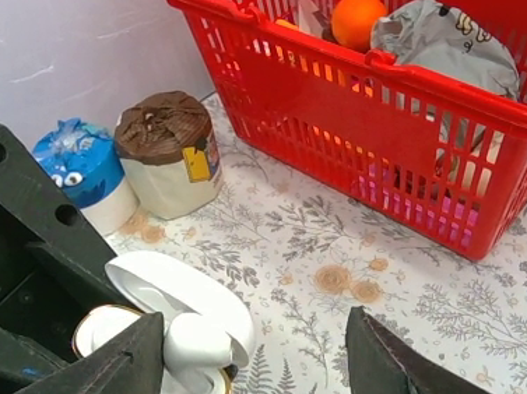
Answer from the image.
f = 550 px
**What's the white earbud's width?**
0.017 m.

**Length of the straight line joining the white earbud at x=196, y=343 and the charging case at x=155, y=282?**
0.024 m.

